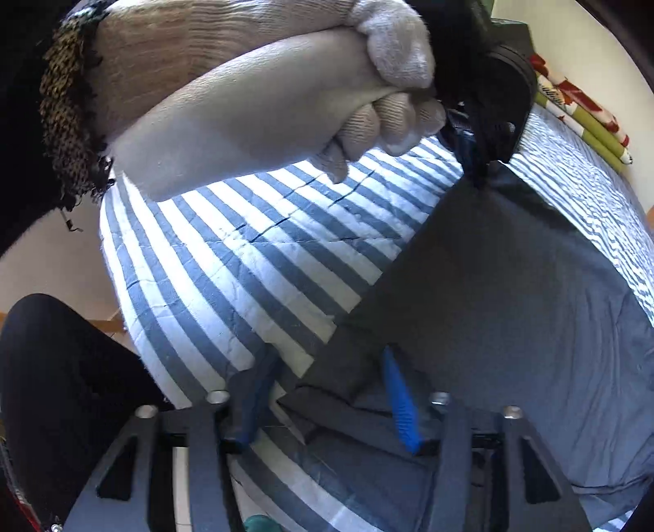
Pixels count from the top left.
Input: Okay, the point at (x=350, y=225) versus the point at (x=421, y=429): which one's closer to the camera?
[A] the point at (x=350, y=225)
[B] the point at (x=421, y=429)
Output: [B] the point at (x=421, y=429)
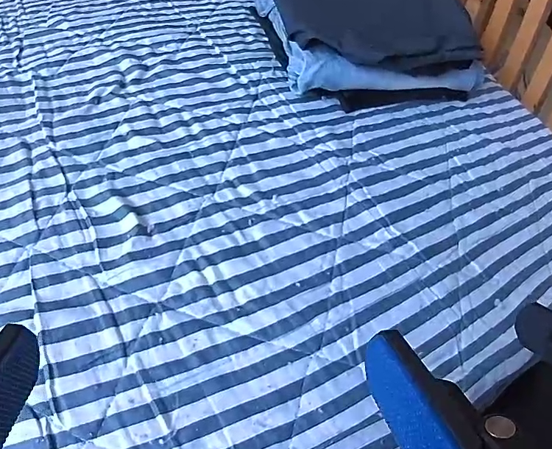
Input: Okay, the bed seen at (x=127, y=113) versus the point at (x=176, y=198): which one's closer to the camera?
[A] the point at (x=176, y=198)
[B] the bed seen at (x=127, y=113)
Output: [A] the point at (x=176, y=198)
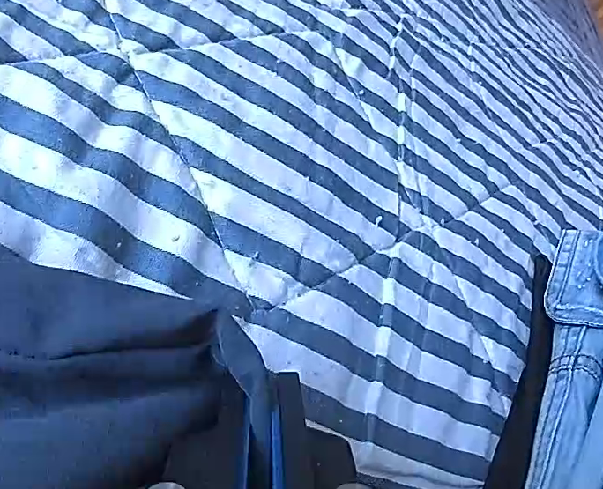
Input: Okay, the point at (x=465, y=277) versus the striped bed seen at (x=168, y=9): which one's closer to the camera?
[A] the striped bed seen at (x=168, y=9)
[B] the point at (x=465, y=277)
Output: [A] the striped bed seen at (x=168, y=9)
